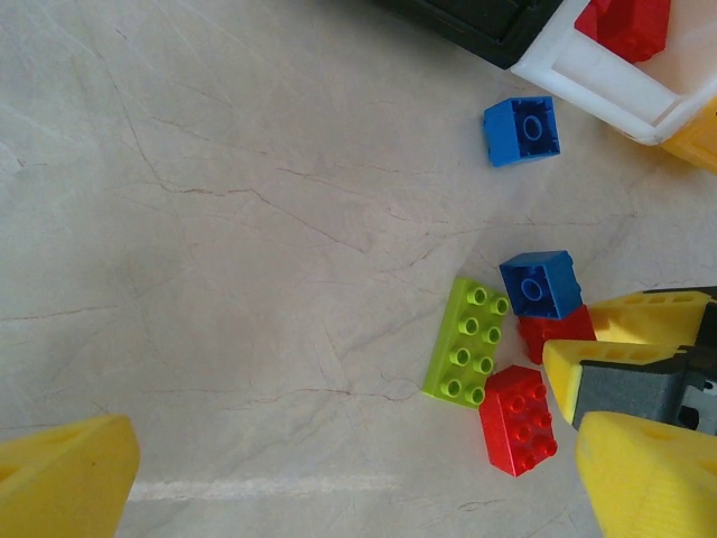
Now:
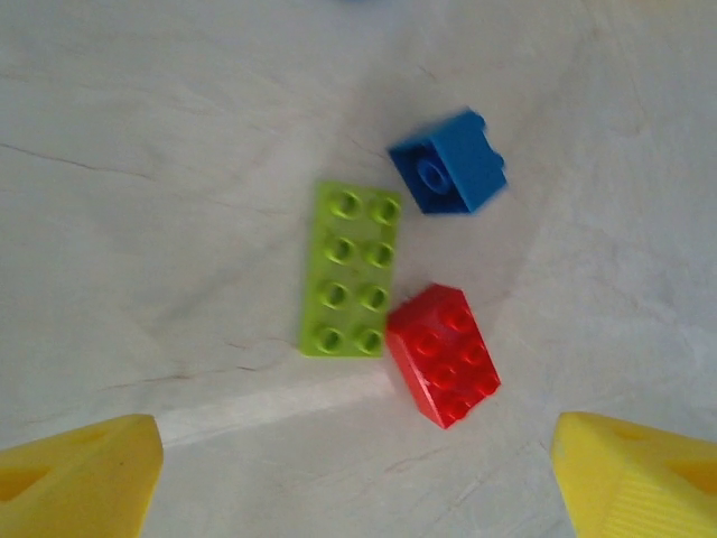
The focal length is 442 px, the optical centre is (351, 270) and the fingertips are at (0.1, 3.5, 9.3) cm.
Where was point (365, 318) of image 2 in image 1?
[475, 378]
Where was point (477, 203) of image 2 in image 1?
[564, 312]
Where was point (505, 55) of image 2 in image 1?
[577, 219]
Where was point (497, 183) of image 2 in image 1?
[577, 302]
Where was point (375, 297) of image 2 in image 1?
[483, 364]
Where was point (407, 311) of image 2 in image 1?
[498, 380]
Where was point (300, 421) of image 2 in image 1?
[412, 448]
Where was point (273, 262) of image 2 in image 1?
[419, 325]
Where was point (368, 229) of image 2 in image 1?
[487, 315]
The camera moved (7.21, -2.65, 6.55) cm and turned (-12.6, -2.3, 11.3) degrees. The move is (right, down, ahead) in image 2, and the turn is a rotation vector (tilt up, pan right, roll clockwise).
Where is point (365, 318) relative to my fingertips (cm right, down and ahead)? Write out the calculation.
Same point in image 1: (475, 378)
Lens distortion: small
Corrected for the turn = (475, 378) rotated by (12.6, 2.3, -11.3) degrees = (500, 252)
Shift in x = 500 - 365 = 135 px
Pixels from centre = 500 - 351 = 149 px
Depth = (focal length * move right - pixels from centre * move ahead) / shift = (442 * 7.21 - 149 * 6.55) / 135 = (3186.82 - 975.95) / 135 = 2210.87 / 135 = 16.4 cm
Right of the camera = (x - centre x) * depth / focal length = (365 - 351) * 16.4 / 442 = 0.5 cm
Down from the camera = (y - centre y) * depth / focal length = (318 - 270) * 16.4 / 442 = 1.8 cm
From the fingertips = (right, down, depth) - fingertips = (0.5, 1.8, 16.4) - (0.1, 3.5, 9.3) = (0.4, -1.7, 7.1) cm
Is that point where the fingertips would close? no
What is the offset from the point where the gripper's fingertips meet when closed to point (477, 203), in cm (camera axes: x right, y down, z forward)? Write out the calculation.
Same point in image 1: (564, 312)
Lens distortion: small
Corrected for the turn = (564, 312) rotated by (12.6, 2.3, -11.3) degrees = (584, 169)
Shift in x = 584 - 477 = 107 px
Pixels from centre = 584 - 351 = 233 px
Depth = (focal length * move right - pixels from centre * move ahead) / shift = (442 * 7.21 - 233 * 6.55) / 107 = (3186.82 - 1526.15) / 107 = 1660.67 / 107 = 15.5 cm
Right of the camera = (x - centre x) * depth / focal length = (477 - 351) * 15.5 / 442 = 4.4 cm
Down from the camera = (y - centre y) * depth / focal length = (203 - 270) * 15.5 / 442 = -2.3 cm
From the fingertips = (right, down, depth) - fingertips = (4.4, -2.3, 15.5) - (0.1, 3.5, 9.3) = (4.3, -5.8, 6.2) cm
Is that point where the fingertips would close? no
